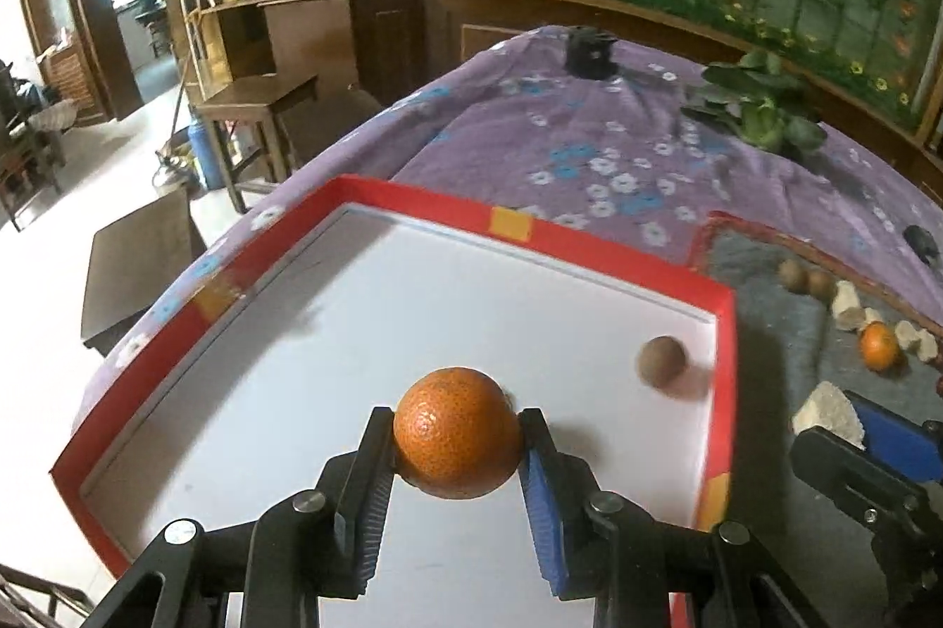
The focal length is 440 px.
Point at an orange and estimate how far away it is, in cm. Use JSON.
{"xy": [458, 432], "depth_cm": 9.5}
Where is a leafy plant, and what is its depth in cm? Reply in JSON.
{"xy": [751, 98], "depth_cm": 33.5}
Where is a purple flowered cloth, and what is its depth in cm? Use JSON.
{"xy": [606, 159], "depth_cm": 34.4}
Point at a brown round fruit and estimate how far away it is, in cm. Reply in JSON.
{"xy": [661, 359], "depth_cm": 18.2}
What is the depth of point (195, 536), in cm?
6.3
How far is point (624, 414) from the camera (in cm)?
18.6
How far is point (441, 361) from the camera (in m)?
0.206
